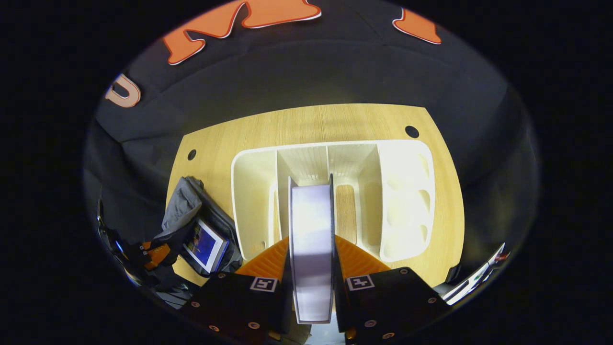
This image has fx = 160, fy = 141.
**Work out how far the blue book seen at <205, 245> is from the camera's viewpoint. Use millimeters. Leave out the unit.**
321

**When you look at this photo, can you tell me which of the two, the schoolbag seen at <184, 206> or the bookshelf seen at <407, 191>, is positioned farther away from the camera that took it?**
schoolbag

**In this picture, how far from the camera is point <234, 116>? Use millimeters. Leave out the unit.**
511

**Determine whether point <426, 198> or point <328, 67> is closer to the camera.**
point <426, 198>

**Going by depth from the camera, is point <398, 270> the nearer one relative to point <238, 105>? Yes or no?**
Yes.

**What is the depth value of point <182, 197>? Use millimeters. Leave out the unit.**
395

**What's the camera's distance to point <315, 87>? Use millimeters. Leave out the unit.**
384

